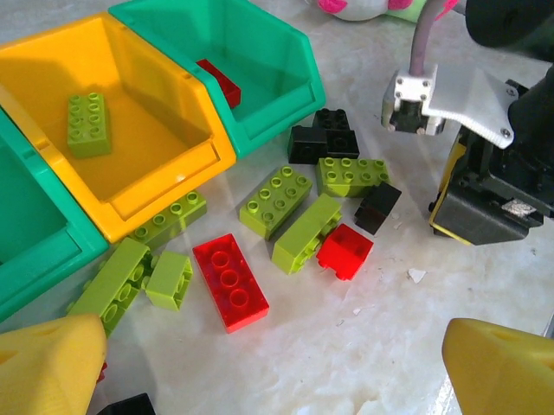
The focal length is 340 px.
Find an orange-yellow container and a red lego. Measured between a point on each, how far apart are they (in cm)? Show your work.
Orange-yellow container: at (171, 146), depth ≈ 32.6 cm
Red lego: at (239, 298), depth ≈ 23.6 cm
Gap across the image ≈ 14.3 cm
Depth gap = 32.6 − 23.6 = 9.0 cm
Total distance = √(gap across the image² + depth gap²) = √(14.3² + 9.0²) = 16.9 cm
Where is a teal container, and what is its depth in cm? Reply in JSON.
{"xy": [260, 52], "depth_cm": 35.9}
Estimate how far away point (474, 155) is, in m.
0.21
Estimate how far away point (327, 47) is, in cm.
45.0
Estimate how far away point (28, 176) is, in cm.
29.2
